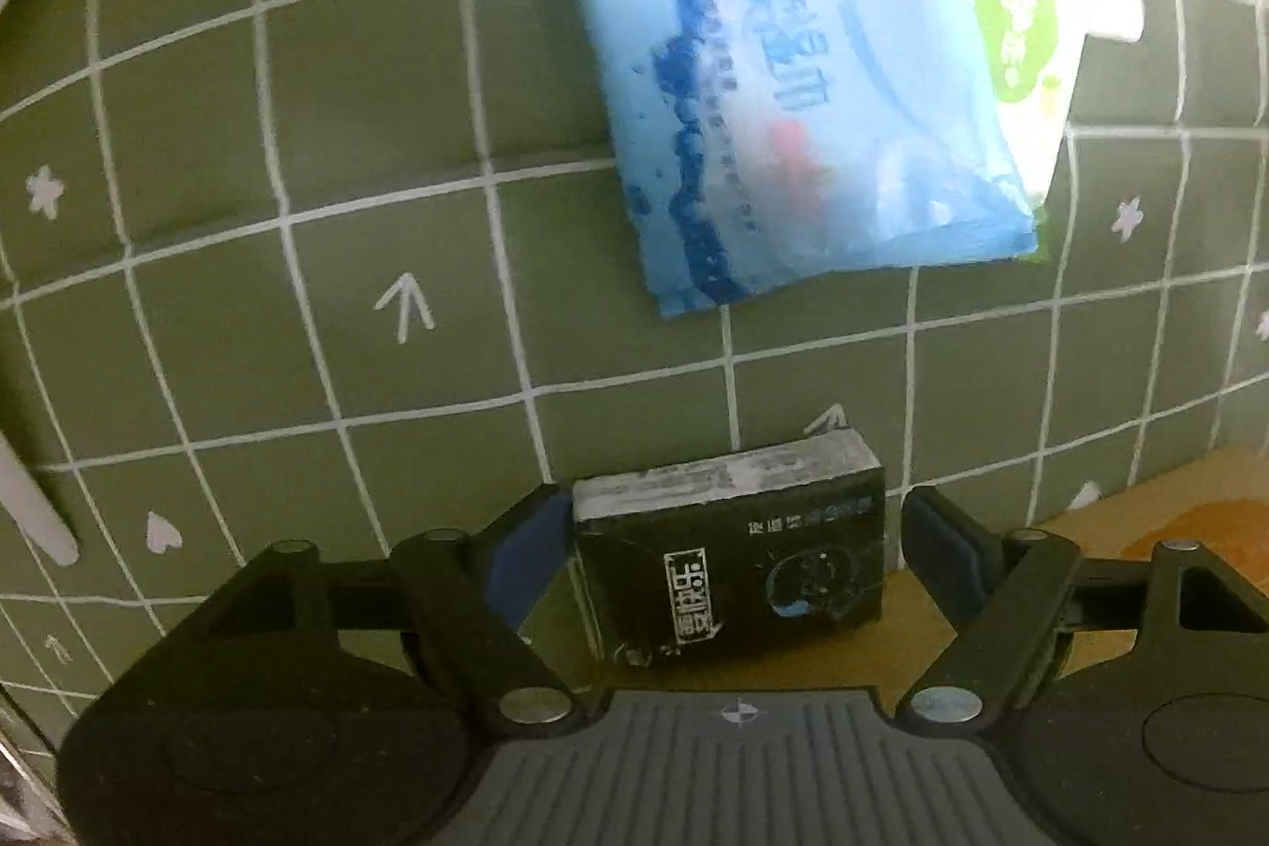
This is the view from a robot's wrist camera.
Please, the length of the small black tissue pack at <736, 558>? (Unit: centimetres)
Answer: roughly 7.1 cm
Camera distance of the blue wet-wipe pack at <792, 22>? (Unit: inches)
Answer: roughly 4.4 in
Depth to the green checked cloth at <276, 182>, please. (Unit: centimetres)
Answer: roughly 12.0 cm
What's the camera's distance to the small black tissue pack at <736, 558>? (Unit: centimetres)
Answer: roughly 14.8 cm
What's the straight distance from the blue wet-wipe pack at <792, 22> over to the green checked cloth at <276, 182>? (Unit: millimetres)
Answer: roughly 109 mm
